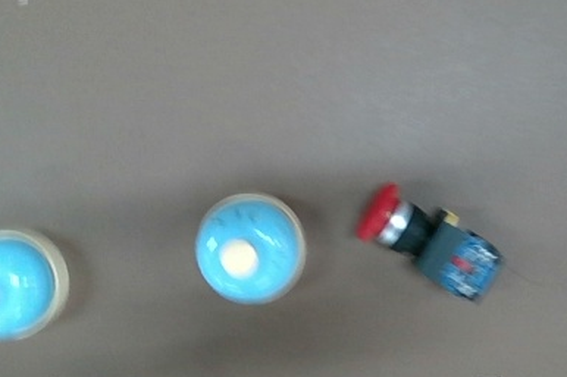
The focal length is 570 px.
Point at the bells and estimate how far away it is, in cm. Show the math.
Pixel: (3, 286)
Edges: (6, 231), (6, 339)
Size in the image = 339 - 231 = 108 px
Real size: about 6.3 cm
Depth = focal length * real size / size in the image = 570 * 6.3 / 108 = 33.2 cm
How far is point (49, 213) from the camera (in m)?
0.345
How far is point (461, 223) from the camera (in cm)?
33.9
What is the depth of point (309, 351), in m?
0.346
